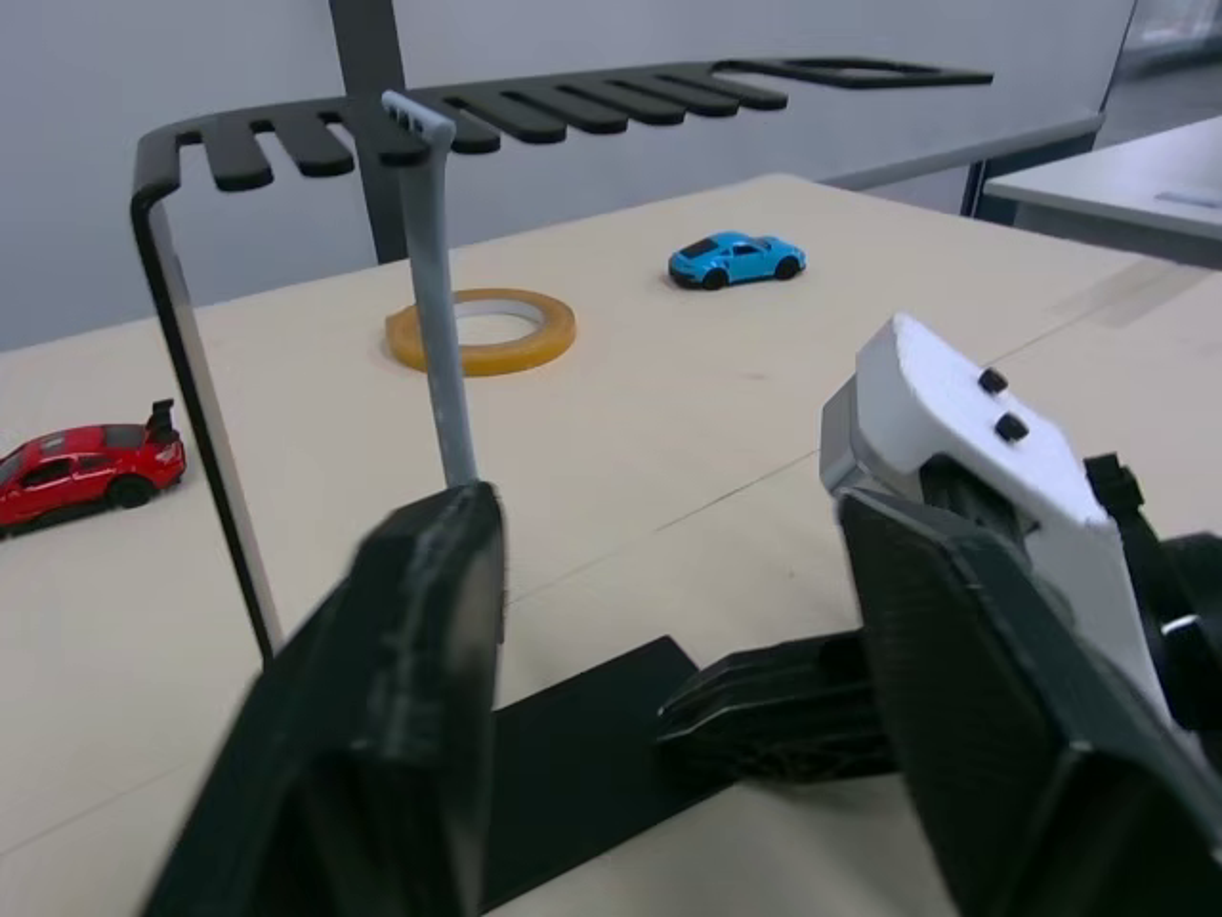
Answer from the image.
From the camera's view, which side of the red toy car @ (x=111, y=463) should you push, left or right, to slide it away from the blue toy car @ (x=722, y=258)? right
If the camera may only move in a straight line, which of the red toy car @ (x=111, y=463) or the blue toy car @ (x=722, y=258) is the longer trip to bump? the blue toy car
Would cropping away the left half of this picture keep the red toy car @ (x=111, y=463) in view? no
